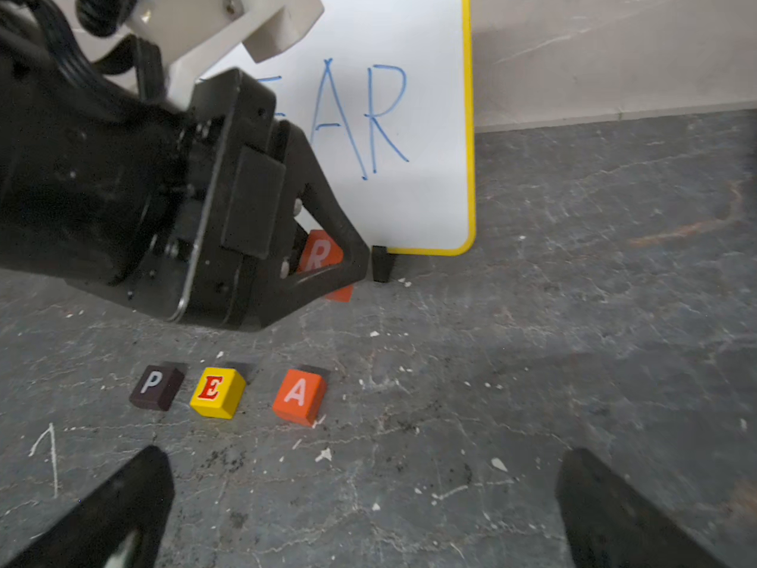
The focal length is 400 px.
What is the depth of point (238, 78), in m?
0.11
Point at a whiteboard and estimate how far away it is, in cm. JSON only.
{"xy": [369, 83], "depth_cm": 30.5}
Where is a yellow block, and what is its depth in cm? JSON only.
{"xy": [219, 390], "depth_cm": 30.0}
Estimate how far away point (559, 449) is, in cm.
23.6
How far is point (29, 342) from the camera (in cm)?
42.2
